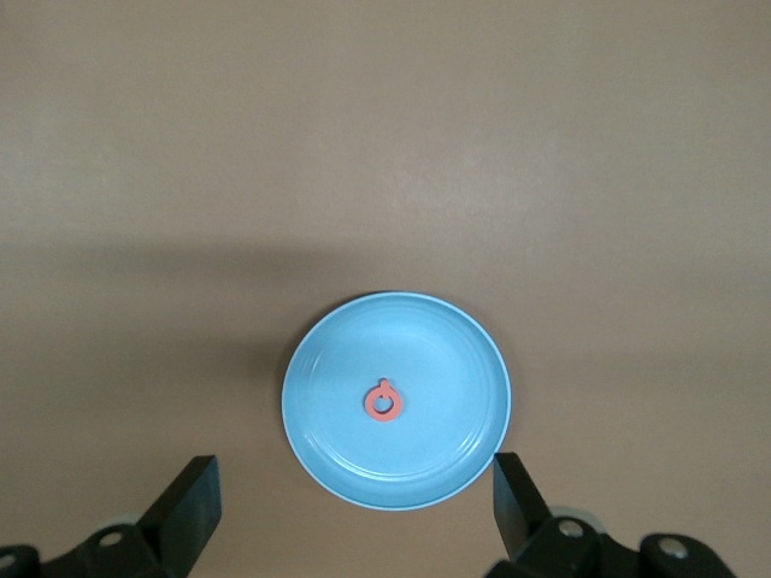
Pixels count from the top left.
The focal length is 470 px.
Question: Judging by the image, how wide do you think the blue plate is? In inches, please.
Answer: 8

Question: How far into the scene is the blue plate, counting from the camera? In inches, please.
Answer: 17

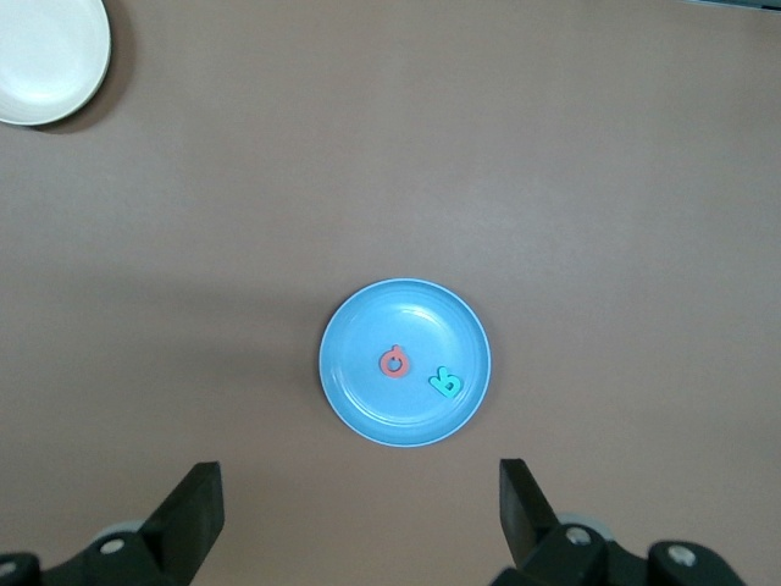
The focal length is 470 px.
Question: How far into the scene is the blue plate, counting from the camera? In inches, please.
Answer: 22

